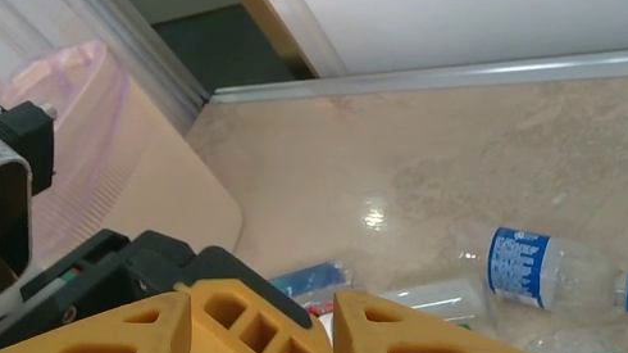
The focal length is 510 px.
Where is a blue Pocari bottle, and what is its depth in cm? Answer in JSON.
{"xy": [564, 276], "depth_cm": 39.0}
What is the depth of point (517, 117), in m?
0.56
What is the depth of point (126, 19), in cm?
89.7
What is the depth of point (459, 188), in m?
0.55
